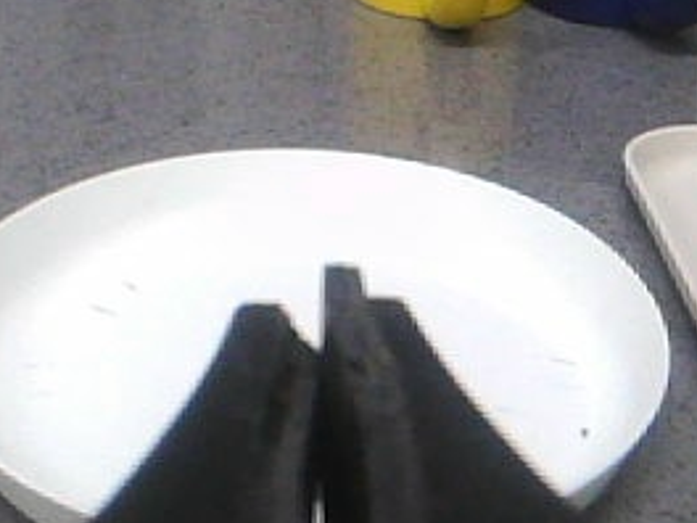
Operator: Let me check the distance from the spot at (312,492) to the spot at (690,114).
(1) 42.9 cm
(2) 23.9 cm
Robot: (1) 42.9 cm
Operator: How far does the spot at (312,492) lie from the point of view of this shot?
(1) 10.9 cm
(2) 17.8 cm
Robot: (1) 10.9 cm
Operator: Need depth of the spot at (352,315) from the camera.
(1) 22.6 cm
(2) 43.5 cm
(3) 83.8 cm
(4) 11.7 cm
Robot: (4) 11.7 cm
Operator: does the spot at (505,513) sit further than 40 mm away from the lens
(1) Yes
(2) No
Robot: (1) Yes
